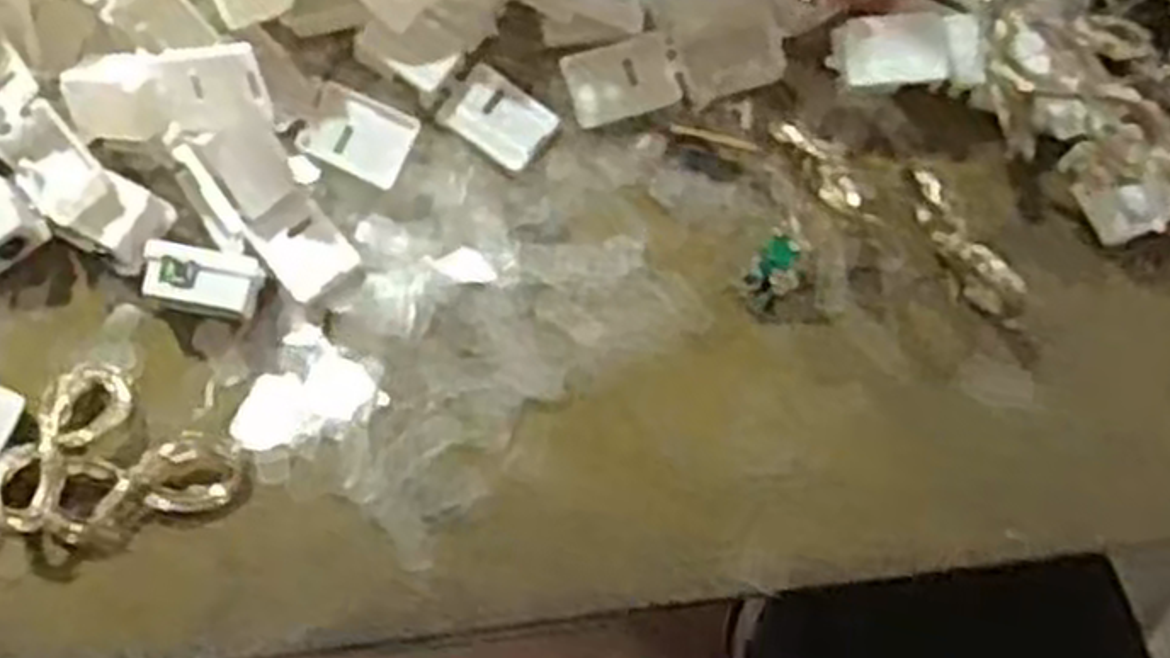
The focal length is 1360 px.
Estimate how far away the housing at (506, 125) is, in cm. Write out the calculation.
Opposite edges: (454, 88), (543, 152)
Actual span ≈ 2.8 cm
Apparent span = √((543 − 454)² + (152 − 88)²) = 110 px
Distance from the camera = focal length × actual span / apparent span = 1360 × 2.8 / 110 = 34.6 cm
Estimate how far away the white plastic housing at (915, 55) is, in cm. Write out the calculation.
Opposite edges: (831, 50), (984, 50)
Actual span ≈ 3.8 cm
Apparent span = 984 − 831 = 153 px
Distance from the camera = focal length × actual span / apparent span = 1360 × 3.8 / 153 = 33.8 cm
